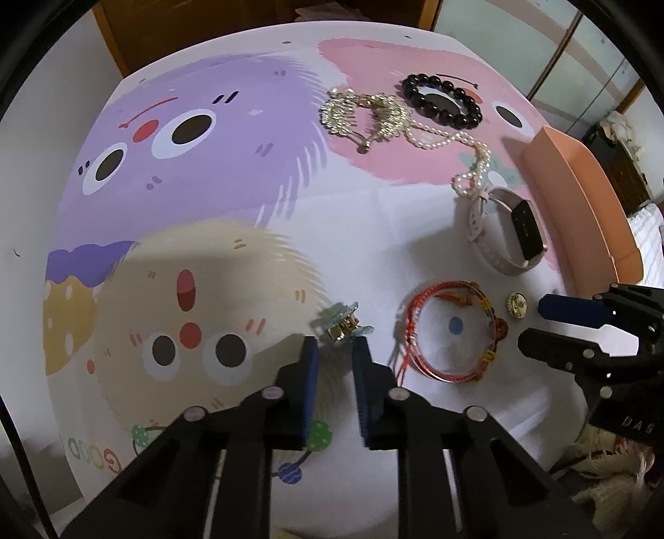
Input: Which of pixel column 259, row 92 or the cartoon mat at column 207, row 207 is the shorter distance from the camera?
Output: the cartoon mat at column 207, row 207
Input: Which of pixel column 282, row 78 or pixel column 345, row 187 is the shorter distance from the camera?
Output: pixel column 345, row 187
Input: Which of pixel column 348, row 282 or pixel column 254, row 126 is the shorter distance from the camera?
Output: pixel column 348, row 282
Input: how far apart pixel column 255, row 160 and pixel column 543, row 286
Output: 0.235 m
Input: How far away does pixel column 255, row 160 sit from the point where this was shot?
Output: Approximately 0.161 m.
